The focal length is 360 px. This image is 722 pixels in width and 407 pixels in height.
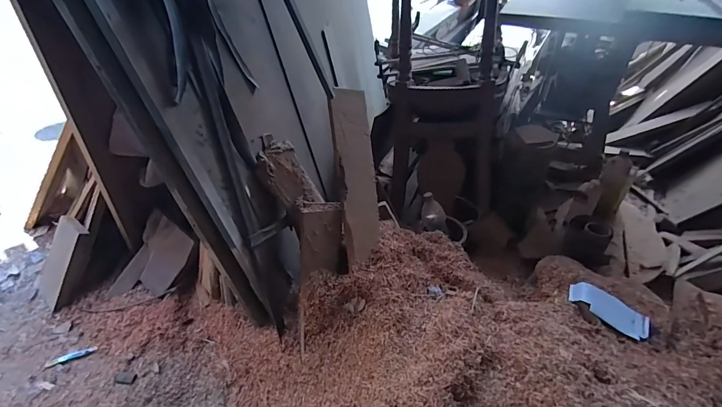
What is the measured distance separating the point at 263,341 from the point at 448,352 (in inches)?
22.74

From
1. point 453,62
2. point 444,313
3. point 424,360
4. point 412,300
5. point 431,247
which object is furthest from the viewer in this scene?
point 453,62

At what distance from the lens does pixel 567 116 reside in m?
2.091

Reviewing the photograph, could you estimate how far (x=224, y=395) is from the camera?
110.2 centimetres

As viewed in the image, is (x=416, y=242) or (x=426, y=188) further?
(x=426, y=188)

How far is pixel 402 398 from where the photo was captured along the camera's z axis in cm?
80.5

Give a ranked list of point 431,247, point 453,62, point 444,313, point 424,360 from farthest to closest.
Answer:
point 453,62, point 431,247, point 444,313, point 424,360

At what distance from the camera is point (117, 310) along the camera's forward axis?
4.292ft

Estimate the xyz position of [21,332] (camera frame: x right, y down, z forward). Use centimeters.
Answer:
(-121.2, 46.3, 129.0)

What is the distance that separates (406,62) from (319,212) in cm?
74.2

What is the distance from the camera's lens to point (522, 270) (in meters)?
1.412

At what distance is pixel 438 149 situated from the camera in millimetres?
1530

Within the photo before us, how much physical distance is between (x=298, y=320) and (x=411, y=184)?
101.4cm

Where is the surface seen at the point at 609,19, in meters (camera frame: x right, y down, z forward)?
(1.185, -0.875, 1.719)

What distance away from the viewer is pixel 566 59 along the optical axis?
6.381ft

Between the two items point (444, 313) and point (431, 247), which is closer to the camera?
point (444, 313)

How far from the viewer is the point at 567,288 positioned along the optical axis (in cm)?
110.6

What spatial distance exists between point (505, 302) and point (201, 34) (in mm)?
1041

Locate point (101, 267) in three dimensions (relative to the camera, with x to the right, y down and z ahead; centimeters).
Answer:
(-98.5, 24.2, 136.9)

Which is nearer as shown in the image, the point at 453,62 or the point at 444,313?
the point at 444,313

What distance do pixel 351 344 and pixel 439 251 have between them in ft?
1.401

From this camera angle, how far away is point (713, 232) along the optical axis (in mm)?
1692

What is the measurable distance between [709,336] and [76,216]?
206.4 cm
